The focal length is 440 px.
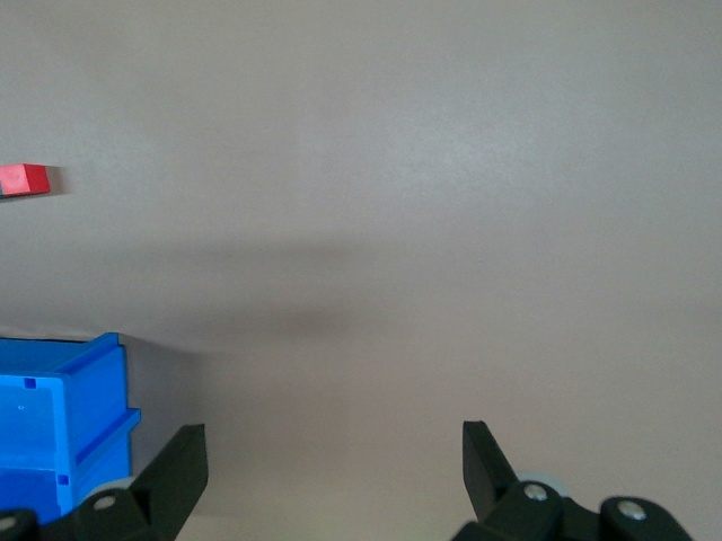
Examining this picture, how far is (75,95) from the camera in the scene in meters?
0.56

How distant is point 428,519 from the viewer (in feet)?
2.12

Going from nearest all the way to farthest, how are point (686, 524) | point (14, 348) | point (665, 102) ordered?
point (665, 102), point (14, 348), point (686, 524)

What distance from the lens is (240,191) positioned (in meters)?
0.57

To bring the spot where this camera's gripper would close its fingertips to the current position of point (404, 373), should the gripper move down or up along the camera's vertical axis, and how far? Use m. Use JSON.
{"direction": "down", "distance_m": 0.081}

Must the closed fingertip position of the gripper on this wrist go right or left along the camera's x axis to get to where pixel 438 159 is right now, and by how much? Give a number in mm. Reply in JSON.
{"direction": "right", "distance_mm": 105}

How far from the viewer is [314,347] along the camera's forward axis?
1.988 ft

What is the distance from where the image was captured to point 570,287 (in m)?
0.57

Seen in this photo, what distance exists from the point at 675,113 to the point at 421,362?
17.49 inches

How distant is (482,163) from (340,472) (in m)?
0.48

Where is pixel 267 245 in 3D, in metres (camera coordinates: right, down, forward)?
(-0.128, -0.036, 0.582)

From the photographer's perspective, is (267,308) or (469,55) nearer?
(469,55)

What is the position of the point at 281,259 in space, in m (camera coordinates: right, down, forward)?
(-0.110, -0.017, 0.585)

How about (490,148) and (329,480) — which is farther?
(329,480)

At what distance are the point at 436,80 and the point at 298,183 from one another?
0.698 feet

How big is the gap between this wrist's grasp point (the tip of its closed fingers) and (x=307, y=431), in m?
0.50

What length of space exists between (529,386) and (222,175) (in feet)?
1.65

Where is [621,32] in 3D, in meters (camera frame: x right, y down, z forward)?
(0.305, -0.285, 0.513)

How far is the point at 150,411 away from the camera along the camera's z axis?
0.64 metres

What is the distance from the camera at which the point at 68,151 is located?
57.0cm

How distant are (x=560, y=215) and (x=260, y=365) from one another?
451 mm

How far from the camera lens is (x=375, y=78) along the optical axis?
1.756 feet

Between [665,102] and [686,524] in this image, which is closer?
[665,102]

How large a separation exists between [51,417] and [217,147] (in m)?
0.48

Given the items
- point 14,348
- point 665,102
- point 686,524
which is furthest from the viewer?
point 686,524

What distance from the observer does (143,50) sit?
21.33 inches

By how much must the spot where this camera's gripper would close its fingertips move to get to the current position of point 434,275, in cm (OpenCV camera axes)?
(10.5, -5.5, 41.5)
